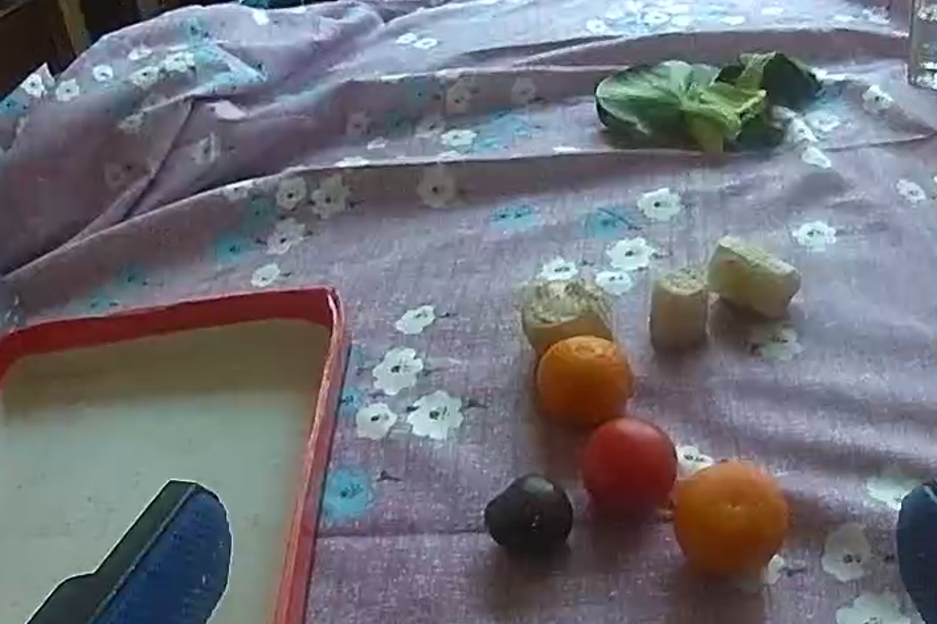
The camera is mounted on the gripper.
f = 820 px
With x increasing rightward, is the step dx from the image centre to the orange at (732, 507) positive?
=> Yes
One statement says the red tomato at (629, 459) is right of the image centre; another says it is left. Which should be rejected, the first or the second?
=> The second
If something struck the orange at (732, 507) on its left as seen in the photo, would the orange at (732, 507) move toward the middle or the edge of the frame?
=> The edge
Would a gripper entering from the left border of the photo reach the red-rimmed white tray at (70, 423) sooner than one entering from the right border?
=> Yes
